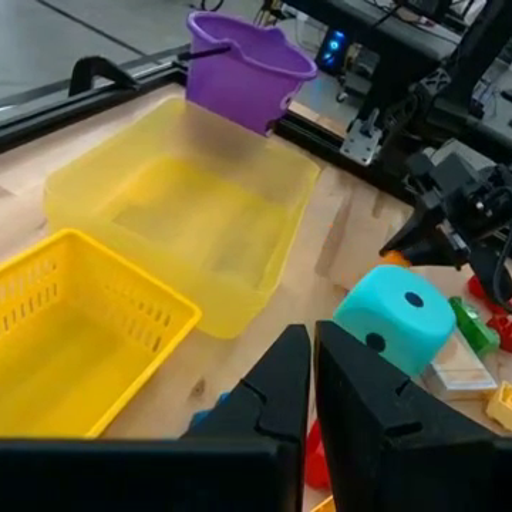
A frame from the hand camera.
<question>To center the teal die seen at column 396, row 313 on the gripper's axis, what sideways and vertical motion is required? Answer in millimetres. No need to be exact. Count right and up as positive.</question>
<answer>73, -80</answer>
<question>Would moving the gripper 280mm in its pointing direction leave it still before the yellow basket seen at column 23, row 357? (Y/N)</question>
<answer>N</answer>
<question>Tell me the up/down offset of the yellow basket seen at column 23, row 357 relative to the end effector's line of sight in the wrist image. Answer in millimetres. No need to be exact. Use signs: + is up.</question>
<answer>-106</answer>
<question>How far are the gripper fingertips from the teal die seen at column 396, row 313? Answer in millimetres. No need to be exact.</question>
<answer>207</answer>
